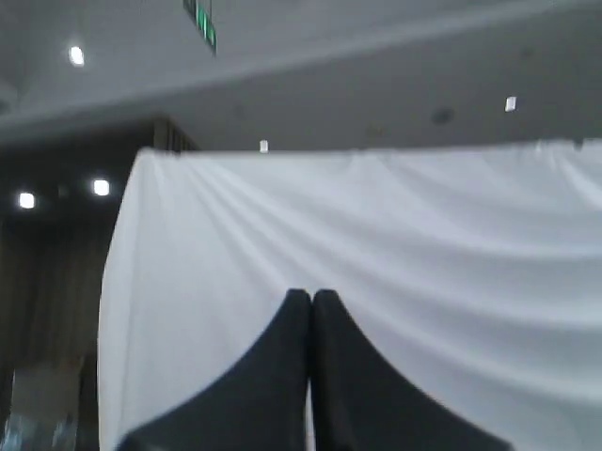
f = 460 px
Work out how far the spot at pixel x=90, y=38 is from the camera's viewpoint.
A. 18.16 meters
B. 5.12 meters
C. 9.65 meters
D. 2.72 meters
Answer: D. 2.72 meters
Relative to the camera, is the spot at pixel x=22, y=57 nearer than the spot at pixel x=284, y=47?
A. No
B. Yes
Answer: A. No
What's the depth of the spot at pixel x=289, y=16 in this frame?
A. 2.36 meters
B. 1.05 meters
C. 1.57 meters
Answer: A. 2.36 meters
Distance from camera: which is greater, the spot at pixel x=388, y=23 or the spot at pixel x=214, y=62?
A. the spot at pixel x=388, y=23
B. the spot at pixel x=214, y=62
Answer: B. the spot at pixel x=214, y=62
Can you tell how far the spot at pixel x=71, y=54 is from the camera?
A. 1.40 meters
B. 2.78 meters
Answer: B. 2.78 meters
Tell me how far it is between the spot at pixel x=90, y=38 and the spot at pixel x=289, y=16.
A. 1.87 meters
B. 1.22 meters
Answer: B. 1.22 meters
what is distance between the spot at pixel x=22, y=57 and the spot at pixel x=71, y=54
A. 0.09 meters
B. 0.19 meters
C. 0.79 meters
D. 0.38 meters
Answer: D. 0.38 meters
